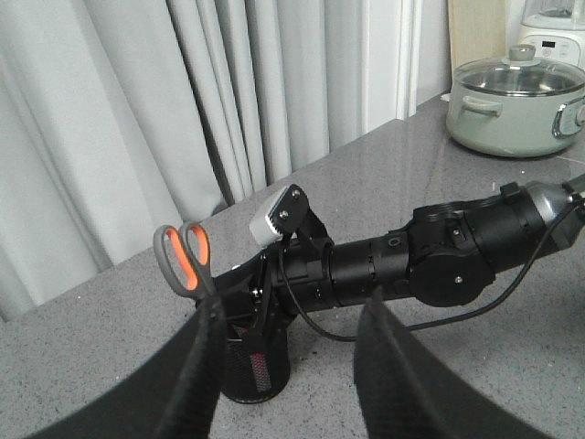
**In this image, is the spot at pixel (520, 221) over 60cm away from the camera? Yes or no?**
no

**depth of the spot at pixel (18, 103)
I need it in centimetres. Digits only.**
54.6

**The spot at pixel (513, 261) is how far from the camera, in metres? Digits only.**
0.341

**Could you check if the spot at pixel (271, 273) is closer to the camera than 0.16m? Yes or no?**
no

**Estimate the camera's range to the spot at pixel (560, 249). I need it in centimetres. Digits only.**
31.9

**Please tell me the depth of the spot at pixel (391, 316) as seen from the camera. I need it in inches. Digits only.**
3.9

